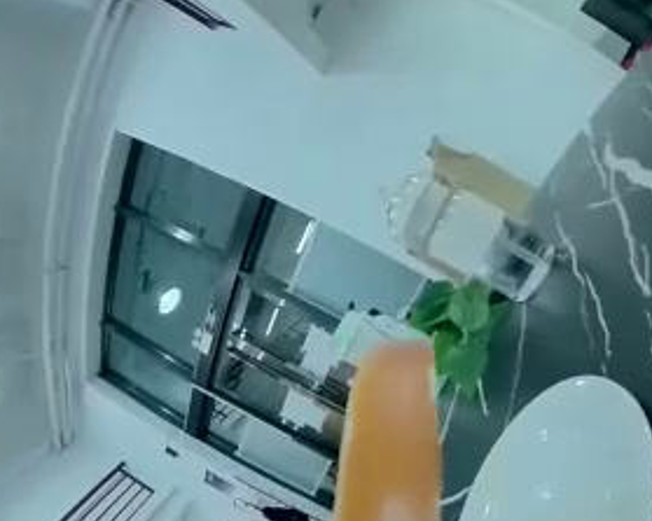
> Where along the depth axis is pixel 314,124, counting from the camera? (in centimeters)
322.9 cm
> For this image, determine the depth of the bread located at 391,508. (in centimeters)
6.3 cm
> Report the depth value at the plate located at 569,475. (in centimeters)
12.2 cm
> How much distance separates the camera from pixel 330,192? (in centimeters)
329.0 cm
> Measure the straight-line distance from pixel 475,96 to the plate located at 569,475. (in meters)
3.195 m
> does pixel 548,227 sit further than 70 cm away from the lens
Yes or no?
no
